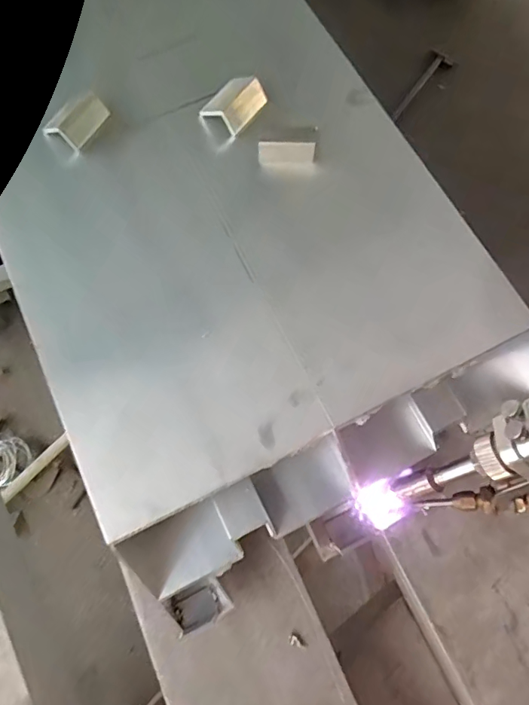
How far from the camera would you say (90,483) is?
0.28 metres

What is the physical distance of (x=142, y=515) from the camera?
278 millimetres

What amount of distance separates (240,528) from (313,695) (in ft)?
0.45

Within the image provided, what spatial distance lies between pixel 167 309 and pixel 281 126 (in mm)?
167

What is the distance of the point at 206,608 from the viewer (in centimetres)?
32.5

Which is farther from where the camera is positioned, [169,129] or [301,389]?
[169,129]

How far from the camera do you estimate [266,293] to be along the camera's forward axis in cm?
31.9

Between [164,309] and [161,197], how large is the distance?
88 millimetres

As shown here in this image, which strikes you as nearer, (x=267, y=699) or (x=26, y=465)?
(x=267, y=699)

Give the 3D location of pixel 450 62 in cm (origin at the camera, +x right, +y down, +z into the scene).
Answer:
(52.4, -82.0, 132.1)

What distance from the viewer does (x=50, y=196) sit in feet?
1.11

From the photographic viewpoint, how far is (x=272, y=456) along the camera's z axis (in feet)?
0.94

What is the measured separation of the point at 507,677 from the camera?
0.33 m

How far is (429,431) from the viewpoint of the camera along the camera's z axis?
0.32 meters

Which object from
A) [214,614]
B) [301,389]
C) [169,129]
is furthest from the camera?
[169,129]

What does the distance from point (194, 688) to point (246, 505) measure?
143 millimetres

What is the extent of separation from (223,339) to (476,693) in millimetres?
301

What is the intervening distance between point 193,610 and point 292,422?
0.16 m

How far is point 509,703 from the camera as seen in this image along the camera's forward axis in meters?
0.32

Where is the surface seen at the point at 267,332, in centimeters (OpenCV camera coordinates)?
(0.2, -1.3, 30.8)

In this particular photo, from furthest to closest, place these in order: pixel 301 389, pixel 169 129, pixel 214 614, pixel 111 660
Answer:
1. pixel 111 660
2. pixel 169 129
3. pixel 214 614
4. pixel 301 389

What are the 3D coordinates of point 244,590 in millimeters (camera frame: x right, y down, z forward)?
(-15, 175, 341)

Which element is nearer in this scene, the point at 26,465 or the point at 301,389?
the point at 301,389
